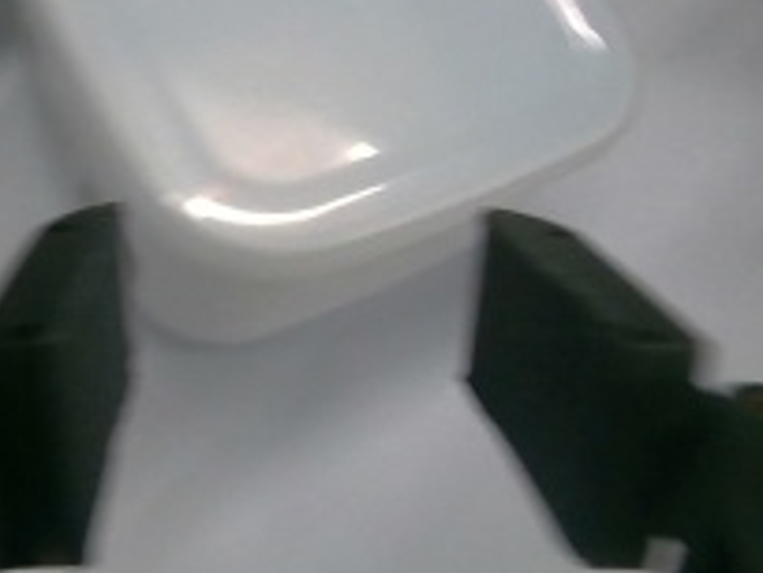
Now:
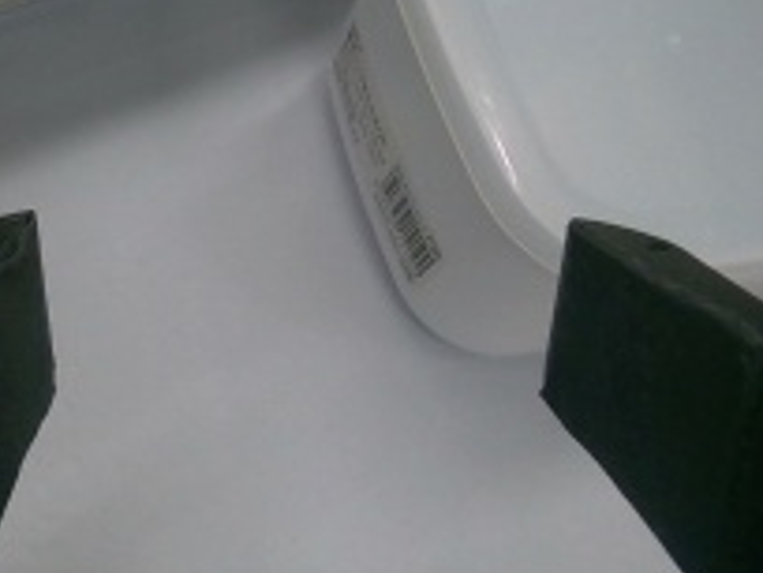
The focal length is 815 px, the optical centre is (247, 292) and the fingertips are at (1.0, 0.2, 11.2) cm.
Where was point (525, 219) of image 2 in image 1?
[201, 233]
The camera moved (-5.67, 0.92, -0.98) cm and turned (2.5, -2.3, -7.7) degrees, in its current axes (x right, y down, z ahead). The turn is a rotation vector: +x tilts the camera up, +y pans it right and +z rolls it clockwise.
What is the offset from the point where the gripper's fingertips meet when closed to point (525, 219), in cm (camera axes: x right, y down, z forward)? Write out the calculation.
Same point in image 1: (201, 233)
Lens distortion: small
Without the rotation = (201, 233) rotated by (-2.5, 2.3, 7.7) degrees = (240, 265)
Parallax in x = 240 - 525 = -285 px
Pixels from centre = 240 - 247 = -7 px
Depth = (focal length * move right - pixels from centre * move ahead) / parallax = (815 * (-5.67) - (-7) * (-0.98)) / (-285) = (-4621.05 - 6.86) / (-285) = -4627.91 / (-285) = 16.2 cm
Right of the camera = (x - centre x) * depth / focal length = (525 - 247) * 16.2 / 815 = 5.5 cm
Down from the camera = (y - centre y) * depth / focal length = (219 - 292) * 16.2 / 815 = -1.5 cm
Offset = (right, down, depth) - fingertips = (5.5, -1.5, 16.2) - (1.0, 0.2, 11.2) = (4.5, -1.7, 5.0) cm
Between the fingers? no
